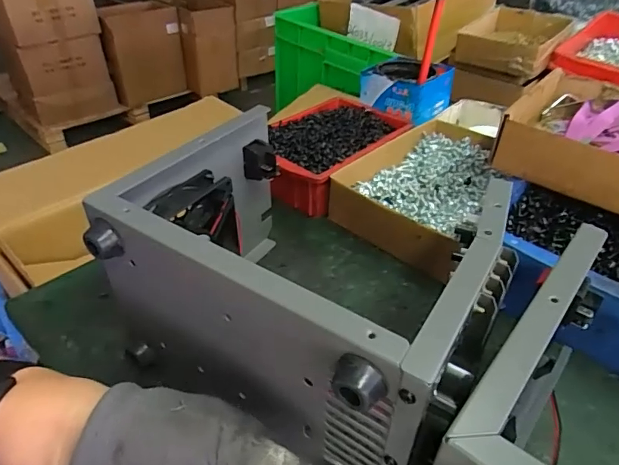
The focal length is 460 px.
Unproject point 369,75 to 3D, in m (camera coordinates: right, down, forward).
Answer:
(0.081, -0.214, 0.632)

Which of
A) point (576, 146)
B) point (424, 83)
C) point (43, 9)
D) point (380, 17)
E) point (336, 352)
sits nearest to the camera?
point (336, 352)

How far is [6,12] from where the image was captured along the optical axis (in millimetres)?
2064

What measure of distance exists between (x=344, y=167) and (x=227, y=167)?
0.156 meters

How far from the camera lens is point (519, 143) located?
430mm

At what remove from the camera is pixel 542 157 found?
0.422 m

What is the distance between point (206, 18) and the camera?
8.437 feet

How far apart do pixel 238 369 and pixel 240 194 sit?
0.613ft

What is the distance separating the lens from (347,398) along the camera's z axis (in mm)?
206

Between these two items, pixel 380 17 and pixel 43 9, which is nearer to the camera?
pixel 380 17

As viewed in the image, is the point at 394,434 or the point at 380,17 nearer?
the point at 394,434

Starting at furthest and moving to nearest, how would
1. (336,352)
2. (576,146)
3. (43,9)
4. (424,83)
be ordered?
(43,9) → (424,83) → (576,146) → (336,352)

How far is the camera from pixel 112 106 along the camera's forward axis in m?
2.354

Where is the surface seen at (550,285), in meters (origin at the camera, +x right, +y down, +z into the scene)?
(0.124, 0.027, 0.232)

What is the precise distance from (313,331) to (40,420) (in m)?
0.158

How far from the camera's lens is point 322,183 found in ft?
1.624

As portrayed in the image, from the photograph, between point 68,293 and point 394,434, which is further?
point 68,293

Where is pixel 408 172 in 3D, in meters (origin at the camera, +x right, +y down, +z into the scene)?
(0.121, -0.073, 0.564)

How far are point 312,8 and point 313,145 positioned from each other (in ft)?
2.646

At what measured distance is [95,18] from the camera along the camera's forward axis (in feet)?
7.265

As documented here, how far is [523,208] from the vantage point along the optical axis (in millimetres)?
436

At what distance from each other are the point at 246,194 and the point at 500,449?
12.68 inches

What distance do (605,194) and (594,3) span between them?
81.5 cm
